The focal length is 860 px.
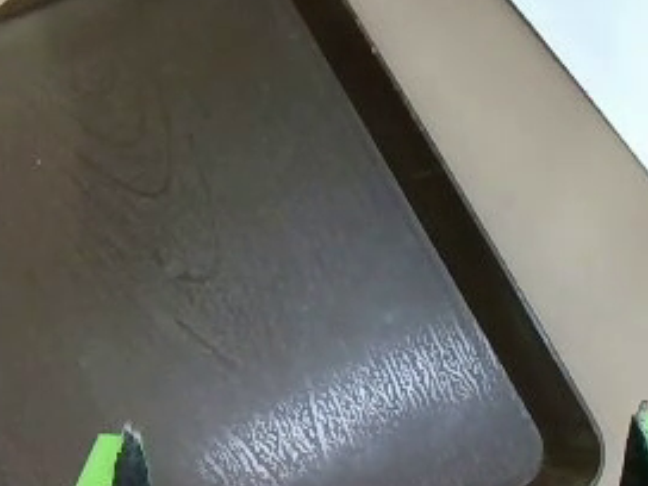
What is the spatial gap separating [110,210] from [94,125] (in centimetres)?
4.8

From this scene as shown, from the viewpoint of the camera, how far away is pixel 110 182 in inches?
16.86

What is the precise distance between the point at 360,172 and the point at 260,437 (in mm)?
145

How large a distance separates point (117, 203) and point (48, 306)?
0.06m

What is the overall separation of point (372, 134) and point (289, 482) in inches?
7.27

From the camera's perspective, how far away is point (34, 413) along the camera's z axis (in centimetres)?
39.2

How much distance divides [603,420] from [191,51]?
0.971 feet

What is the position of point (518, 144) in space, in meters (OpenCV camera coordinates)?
(0.108, -0.055, 0.468)

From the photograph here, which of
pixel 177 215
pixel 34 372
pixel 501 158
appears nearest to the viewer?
pixel 34 372

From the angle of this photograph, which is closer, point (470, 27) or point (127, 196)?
point (127, 196)

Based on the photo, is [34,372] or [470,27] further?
[470,27]

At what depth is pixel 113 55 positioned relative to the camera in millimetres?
447

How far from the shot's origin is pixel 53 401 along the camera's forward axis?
0.40 meters

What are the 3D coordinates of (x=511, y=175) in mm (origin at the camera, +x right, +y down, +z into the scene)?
(102, -37, 462)

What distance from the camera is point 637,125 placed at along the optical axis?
48.1cm

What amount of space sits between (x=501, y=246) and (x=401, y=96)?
9.6 centimetres

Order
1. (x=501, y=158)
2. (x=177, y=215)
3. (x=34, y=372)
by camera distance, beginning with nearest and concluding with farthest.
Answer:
(x=34, y=372) < (x=177, y=215) < (x=501, y=158)

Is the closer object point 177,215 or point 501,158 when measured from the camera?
point 177,215

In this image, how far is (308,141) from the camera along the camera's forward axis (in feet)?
1.47

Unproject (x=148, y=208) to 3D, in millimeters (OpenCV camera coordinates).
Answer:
(-88, -17, 427)

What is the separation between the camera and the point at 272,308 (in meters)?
0.42

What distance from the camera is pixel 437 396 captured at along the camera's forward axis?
0.42 m

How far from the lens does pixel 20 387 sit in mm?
395
